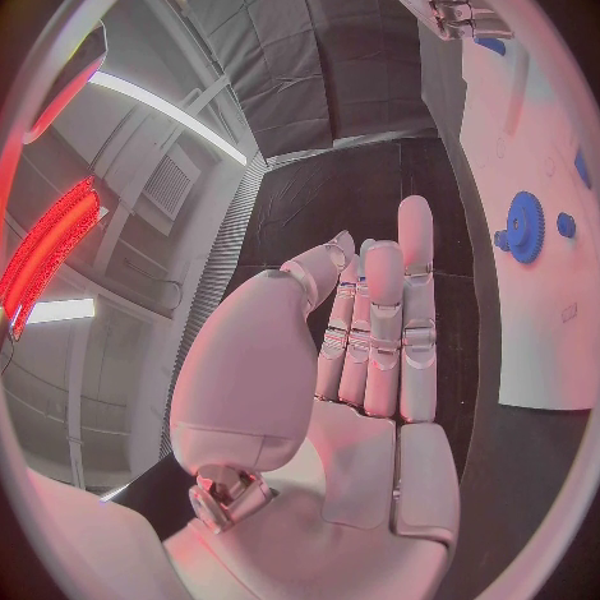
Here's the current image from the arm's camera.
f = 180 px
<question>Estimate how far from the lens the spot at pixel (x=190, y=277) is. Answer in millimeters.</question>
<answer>1667 millimeters</answer>
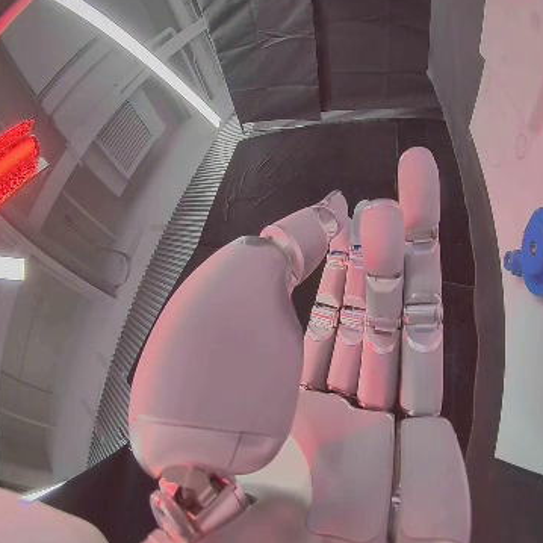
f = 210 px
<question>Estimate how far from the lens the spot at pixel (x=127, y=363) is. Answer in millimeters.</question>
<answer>1251 millimeters</answer>
